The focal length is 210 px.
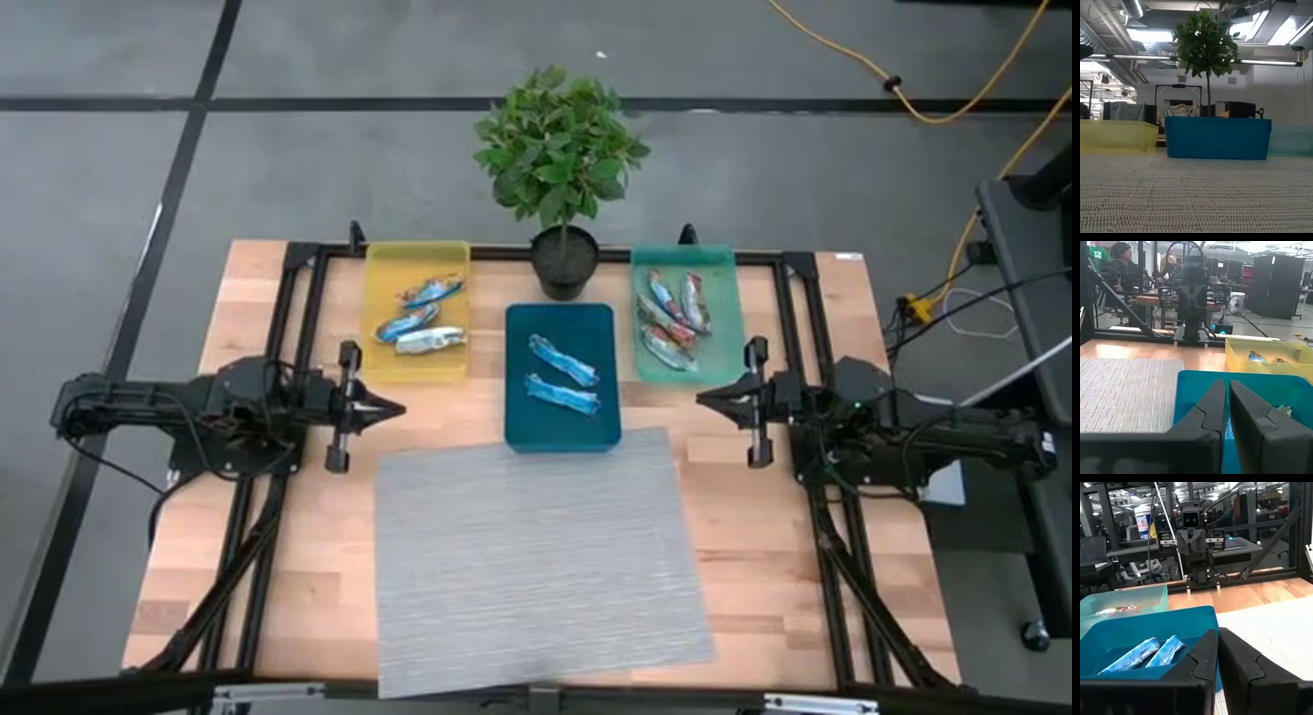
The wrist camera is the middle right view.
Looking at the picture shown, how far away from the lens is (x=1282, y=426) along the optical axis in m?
0.059

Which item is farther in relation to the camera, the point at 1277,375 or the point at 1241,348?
the point at 1241,348

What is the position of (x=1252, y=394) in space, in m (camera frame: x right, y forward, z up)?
(0.022, 0.083, -0.015)

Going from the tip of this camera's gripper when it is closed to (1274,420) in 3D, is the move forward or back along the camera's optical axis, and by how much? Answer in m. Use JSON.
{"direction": "back", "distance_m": 0.045}

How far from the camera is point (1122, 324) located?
836mm

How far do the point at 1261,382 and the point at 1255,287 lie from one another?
444.0 centimetres

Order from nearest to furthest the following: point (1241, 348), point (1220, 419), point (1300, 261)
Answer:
point (1220, 419), point (1241, 348), point (1300, 261)

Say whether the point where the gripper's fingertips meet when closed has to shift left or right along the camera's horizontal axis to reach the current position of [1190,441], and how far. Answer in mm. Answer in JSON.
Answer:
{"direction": "left", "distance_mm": 18}

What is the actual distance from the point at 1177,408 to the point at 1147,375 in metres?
0.159

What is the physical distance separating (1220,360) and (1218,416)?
22.80 inches

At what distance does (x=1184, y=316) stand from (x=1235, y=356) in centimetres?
27.5

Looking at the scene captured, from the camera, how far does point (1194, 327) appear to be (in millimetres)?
742

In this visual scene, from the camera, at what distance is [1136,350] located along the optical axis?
0.670 meters

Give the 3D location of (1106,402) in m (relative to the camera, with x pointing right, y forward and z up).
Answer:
(-0.169, 0.405, -0.085)

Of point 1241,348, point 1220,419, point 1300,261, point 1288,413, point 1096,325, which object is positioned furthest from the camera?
point 1300,261

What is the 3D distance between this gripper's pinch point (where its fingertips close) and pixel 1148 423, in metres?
0.281

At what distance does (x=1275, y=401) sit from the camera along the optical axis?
1.392 feet

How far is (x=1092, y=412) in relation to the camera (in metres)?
0.374

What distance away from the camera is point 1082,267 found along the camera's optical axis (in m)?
0.669

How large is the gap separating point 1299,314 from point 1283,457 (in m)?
5.080

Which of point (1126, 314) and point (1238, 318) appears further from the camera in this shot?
point (1238, 318)

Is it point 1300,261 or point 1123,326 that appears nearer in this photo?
point 1123,326

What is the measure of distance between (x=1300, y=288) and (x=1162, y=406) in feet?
15.606

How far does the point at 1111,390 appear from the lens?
1.459ft

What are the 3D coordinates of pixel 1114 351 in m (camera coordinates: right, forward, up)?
(-0.248, 0.652, 0.017)

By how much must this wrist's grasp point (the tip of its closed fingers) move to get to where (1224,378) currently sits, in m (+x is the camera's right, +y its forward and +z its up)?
(0.038, 0.294, -0.022)

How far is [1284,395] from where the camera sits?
42.2 cm
